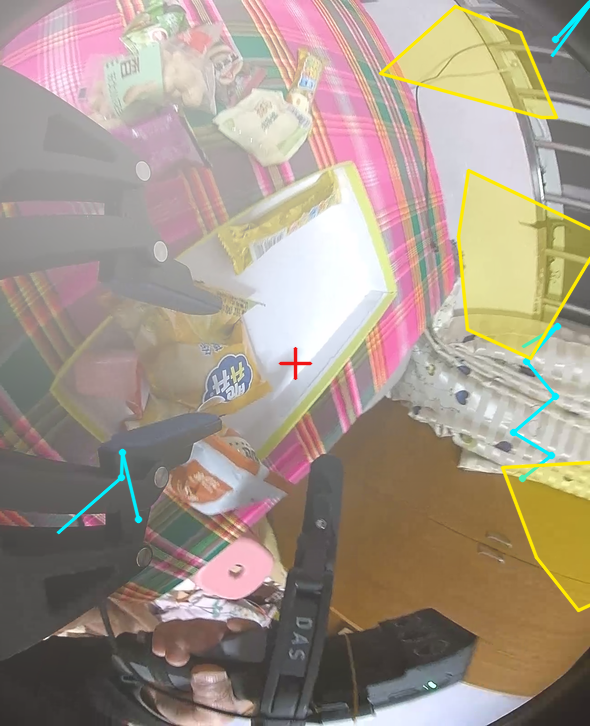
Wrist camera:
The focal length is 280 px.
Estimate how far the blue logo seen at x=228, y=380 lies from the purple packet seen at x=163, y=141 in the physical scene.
14.5 centimetres
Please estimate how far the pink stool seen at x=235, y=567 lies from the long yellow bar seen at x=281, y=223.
69.8 centimetres
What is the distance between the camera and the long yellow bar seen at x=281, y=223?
17.9 centimetres
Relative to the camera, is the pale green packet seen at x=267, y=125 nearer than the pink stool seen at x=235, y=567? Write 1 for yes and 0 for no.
1
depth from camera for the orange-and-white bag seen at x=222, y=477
13.4 centimetres
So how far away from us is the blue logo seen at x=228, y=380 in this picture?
15.5 centimetres
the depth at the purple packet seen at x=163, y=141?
10.8 centimetres
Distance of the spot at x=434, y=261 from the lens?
42.6 centimetres
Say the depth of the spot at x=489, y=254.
54.8 centimetres
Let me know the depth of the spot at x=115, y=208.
6.0 centimetres
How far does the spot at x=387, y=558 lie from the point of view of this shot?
63.6 centimetres
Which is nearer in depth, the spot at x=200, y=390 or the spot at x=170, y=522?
the spot at x=200, y=390
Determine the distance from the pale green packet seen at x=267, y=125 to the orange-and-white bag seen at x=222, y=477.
23.7 centimetres
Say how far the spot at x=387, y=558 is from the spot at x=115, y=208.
92.4 centimetres
